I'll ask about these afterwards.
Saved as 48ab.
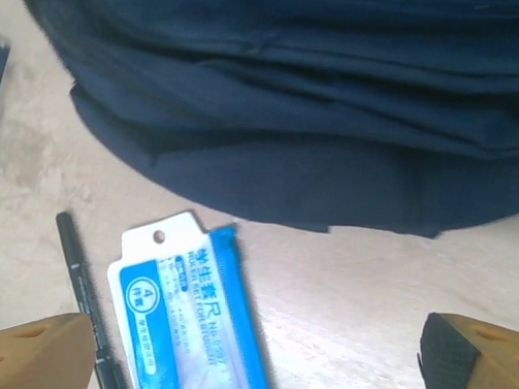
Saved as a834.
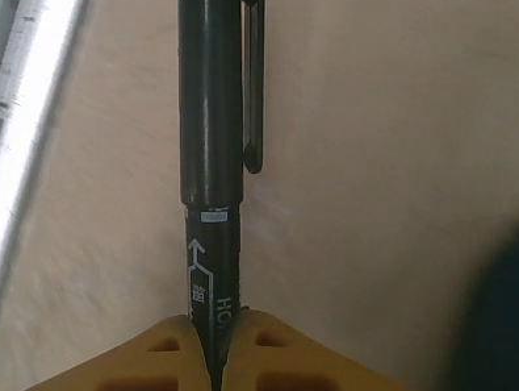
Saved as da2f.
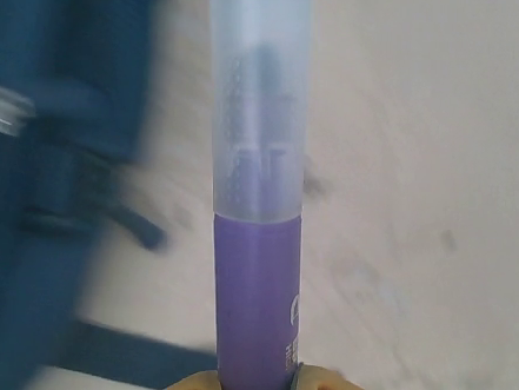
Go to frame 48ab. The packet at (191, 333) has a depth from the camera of 219 millimeters.
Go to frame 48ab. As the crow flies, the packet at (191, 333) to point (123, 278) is 53 millimeters.
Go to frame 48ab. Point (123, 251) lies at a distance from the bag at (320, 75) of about 158 millimeters.
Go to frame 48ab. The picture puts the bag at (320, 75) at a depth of 144 millimeters.
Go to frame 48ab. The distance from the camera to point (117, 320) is 244 millimeters.
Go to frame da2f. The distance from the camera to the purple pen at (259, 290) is 77 millimeters.
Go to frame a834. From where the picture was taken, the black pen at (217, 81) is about 81 millimeters away.
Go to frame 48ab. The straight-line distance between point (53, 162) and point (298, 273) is 176 millimeters.
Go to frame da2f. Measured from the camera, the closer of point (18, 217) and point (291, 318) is point (291, 318).
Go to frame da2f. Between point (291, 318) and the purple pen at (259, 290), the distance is 10 millimeters.
